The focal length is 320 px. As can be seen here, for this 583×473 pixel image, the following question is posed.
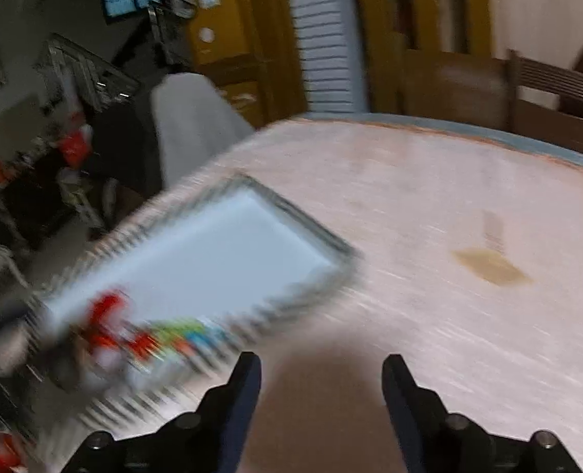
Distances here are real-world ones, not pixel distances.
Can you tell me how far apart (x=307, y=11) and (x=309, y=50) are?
0.161 metres

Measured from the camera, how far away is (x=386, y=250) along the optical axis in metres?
0.284

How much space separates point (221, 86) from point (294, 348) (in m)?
1.297

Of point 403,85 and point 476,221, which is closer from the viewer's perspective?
point 476,221

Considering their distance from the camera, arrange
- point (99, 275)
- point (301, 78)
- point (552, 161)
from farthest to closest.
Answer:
1. point (301, 78)
2. point (552, 161)
3. point (99, 275)

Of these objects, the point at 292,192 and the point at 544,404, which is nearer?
the point at 544,404

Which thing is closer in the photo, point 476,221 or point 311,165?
point 476,221

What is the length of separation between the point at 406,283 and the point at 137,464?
0.766ft

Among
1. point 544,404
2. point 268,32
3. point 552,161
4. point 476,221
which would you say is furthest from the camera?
point 268,32

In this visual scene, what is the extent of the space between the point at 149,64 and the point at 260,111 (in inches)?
117.38

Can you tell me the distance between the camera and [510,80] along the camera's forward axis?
657 mm

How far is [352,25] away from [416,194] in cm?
96.5

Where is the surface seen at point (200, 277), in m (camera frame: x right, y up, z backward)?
(-0.092, -0.039, -0.305)

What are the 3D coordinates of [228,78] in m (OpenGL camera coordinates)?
(-0.273, 0.670, -1.192)

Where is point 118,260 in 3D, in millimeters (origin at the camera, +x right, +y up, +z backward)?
(-217, -24, -352)

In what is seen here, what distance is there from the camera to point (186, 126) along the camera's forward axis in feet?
2.919

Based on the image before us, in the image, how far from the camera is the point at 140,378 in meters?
0.217

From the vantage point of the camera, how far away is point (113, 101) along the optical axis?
1.720m

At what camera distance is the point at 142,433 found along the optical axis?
0.180 m

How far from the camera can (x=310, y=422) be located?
171 millimetres

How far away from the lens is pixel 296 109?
1.209m

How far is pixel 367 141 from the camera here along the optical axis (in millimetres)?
510

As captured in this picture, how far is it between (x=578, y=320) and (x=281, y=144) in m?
0.525
